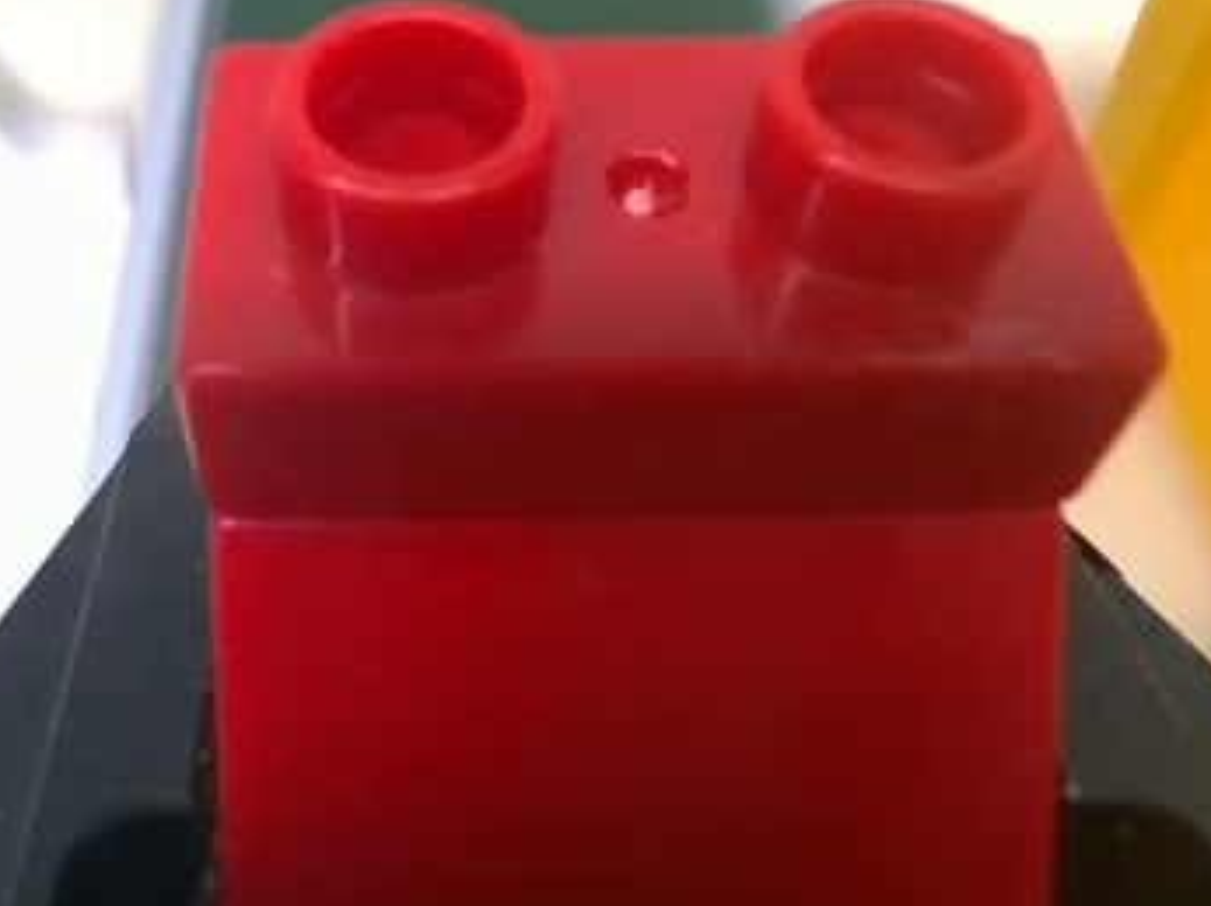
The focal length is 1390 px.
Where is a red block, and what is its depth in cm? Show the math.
Position in the image: (498, 753)
Edges: (215, 542), (1062, 542)
Size in pixels = 1062 − 215 = 847 px
Real size ≈ 3.7 cm
Depth = focal length × real size / size in pixels = 1390 × 3.7 / 847 = 6.1 cm
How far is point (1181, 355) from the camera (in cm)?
22.7
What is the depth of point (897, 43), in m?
0.065
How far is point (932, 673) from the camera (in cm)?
5.9
